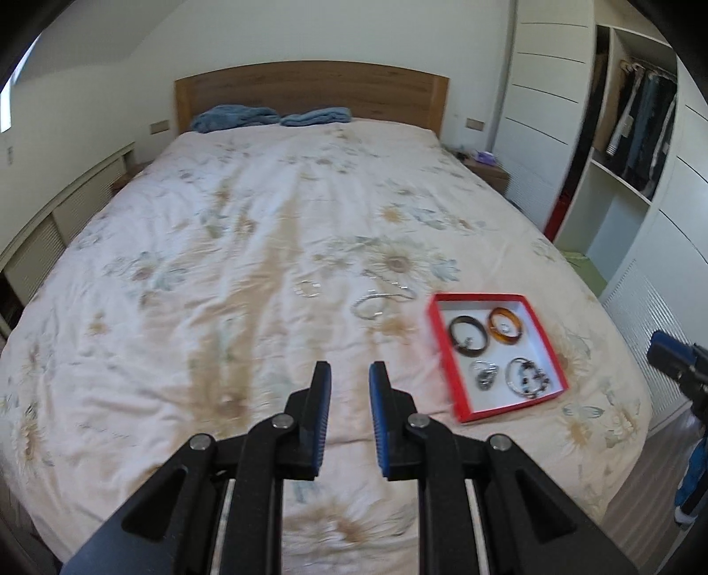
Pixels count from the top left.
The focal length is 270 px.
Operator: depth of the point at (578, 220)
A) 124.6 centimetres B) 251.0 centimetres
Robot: A
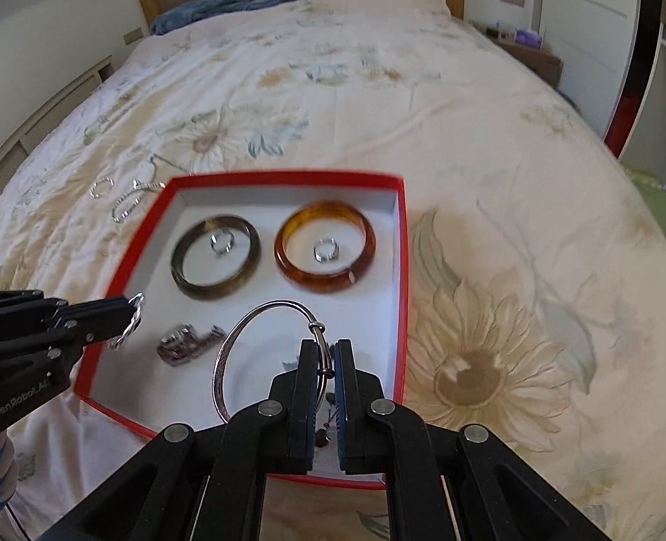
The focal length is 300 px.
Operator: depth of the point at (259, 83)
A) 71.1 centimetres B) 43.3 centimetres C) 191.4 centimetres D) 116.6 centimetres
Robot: B
